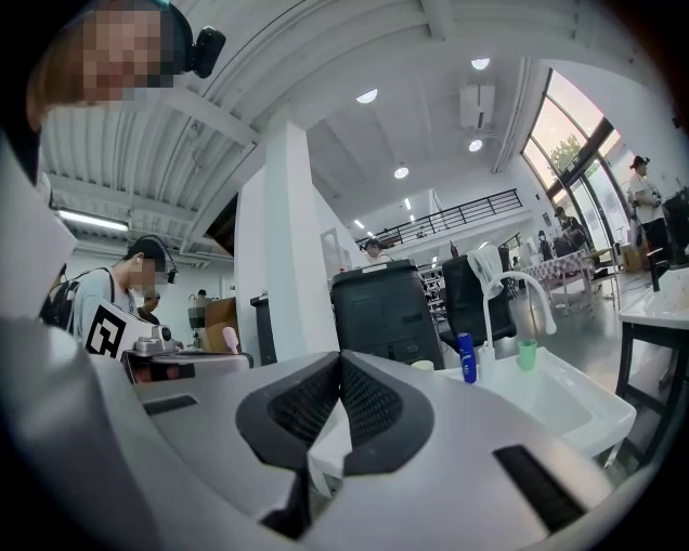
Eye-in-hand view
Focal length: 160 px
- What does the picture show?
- A fisheye view from a gripper shows a bright, white-walled hall with several people, a white sink with a curved faucet, and a large black case.
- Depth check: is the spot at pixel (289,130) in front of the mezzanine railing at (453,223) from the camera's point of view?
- yep
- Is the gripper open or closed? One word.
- Closed
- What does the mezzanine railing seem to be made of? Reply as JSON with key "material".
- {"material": "metal"}
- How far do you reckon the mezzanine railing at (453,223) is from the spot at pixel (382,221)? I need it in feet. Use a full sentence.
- Taking depth into account, the mezzanine railing at (453,223) and the spot at pixel (382,221) are 9.2 feet apart.
